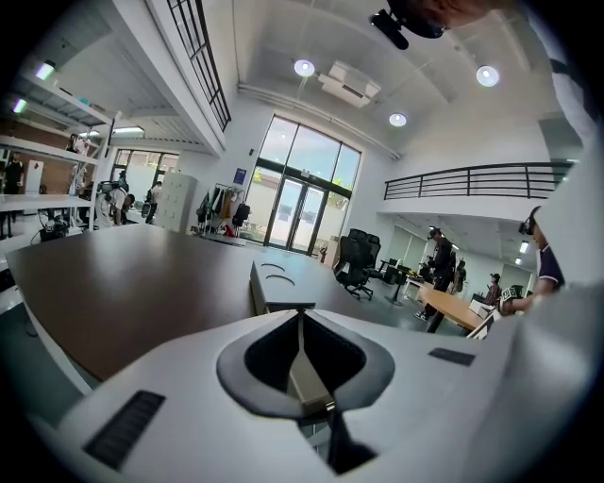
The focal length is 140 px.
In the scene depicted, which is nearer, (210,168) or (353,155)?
(210,168)

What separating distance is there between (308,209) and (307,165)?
1546 mm

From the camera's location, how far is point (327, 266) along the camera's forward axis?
425.6 centimetres

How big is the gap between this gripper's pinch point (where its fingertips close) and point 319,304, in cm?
35.3

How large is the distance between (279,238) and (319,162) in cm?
301.0

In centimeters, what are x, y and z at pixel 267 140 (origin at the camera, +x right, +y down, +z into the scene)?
(-108.2, -330.7, 404.4)

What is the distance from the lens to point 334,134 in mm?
4323

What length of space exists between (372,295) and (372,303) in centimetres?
25.6

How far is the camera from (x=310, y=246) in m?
5.083

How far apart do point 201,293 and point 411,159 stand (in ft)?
20.714

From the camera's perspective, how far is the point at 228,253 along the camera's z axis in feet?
2.141

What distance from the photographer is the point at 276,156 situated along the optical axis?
4228 mm

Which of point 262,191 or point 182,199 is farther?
point 262,191

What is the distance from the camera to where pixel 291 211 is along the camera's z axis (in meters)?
4.753

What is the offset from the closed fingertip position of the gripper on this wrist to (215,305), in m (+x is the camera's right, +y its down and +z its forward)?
(-0.206, 0.099, 0.176)

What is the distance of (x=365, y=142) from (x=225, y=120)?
494.0 cm

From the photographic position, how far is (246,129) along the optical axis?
11.766ft

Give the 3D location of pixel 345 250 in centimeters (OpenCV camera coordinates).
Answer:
(69.8, 15.7, 211.9)

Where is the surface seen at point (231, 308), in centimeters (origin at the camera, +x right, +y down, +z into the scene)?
(-16.3, 16.1, 29.8)

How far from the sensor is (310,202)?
483.3cm

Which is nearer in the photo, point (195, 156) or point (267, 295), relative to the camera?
point (267, 295)

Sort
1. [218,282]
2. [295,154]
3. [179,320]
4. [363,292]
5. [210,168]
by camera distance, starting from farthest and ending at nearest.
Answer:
[295,154], [210,168], [363,292], [218,282], [179,320]

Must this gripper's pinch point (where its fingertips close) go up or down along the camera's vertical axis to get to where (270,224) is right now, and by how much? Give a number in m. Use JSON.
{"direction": "up", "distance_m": 0.595}

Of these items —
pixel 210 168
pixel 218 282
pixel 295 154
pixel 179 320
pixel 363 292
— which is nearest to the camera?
pixel 179 320

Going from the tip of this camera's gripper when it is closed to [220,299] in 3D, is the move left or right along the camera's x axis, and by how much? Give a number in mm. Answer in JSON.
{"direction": "left", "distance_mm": 208}

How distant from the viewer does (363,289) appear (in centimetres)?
262.5

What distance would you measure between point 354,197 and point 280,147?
10.097 feet
